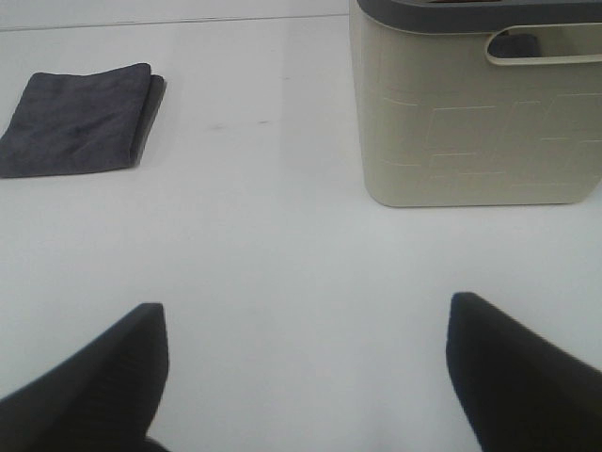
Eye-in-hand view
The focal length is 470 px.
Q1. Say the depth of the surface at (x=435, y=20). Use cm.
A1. Looks like 28.4 cm.

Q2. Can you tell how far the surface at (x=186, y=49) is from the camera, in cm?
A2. Somewhere near 64.4 cm.

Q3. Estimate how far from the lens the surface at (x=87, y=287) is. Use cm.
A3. The surface at (x=87, y=287) sits about 41.2 cm away.

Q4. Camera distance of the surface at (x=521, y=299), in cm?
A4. Roughly 38.4 cm from the viewpoint.

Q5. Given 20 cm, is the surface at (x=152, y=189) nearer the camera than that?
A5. No.

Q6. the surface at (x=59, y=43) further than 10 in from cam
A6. Yes.

